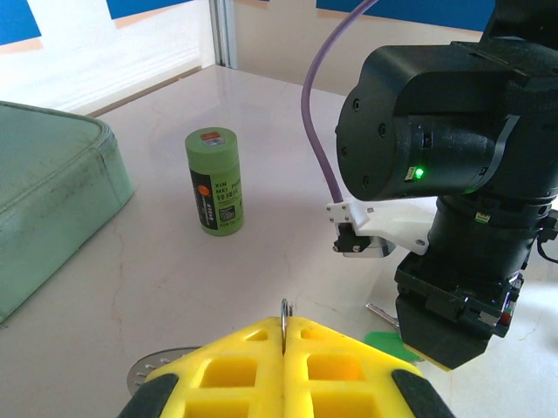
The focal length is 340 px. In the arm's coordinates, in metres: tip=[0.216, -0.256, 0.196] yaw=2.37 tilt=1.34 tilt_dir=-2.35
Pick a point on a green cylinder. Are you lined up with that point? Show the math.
Green cylinder: pixel (212, 147)
Spot straight below the gripper: below the picture
Error right in the picture ≈ -0.065 m
Error up in the picture ≈ 0.230 m
Picture right, in the arm's axes = (cos(yaw), sin(yaw)) = (cos(2.37), sin(2.37)) = (-0.717, 0.697)
Picture up, in the arm's axes = (-sin(yaw), cos(yaw)) = (-0.697, -0.717)
Move = error right · picture right + error up · picture up = -0.065 · (-0.717, 0.697) + 0.230 · (-0.697, -0.717) = (-0.114, -0.210) m
New position = tip + move = (0.216, -0.256) + (-0.114, -0.210) = (0.102, -0.466) m
Length of the move = √((-0.114)² + (-0.210)²) = 0.239 m
Lined up (within 0.02 m)? 0.239 ≥ 0.02, so no
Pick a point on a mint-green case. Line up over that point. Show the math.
Mint-green case: pixel (64, 183)
Spot straight below the gripper: below the picture
Error right in the picture ≈ -0.206 m
Error up in the picture ≈ 0.213 m
Picture right, in the arm's axes = (cos(yaw), sin(yaw)) = (cos(2.37), sin(2.37)) = (-0.717, 0.697)
Picture up, in the arm's axes = (-sin(yaw), cos(yaw)) = (-0.697, -0.717)
Move = error right · picture right + error up · picture up = -0.206 · (-0.717, 0.697) + 0.213 · (-0.697, -0.717) = (-0.001, -0.296) m
New position = tip + move = (0.216, -0.256) + (-0.001, -0.296) = (0.215, -0.552) m
Length of the move = √((-0.001)² + (-0.296)²) = 0.296 m
Lined up to begin with (within 0.02 m)? 0.296 ≥ 0.02, so no
